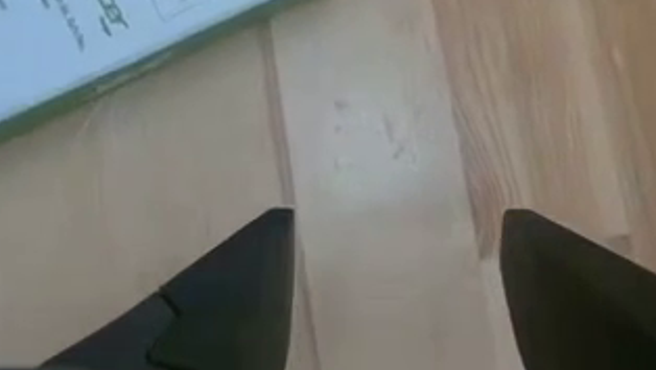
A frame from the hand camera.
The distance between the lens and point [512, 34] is 18.1cm.
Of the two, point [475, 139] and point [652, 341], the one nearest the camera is point [652, 341].
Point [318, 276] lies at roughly 16.4cm from the camera.
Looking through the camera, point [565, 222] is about 17.8cm away.
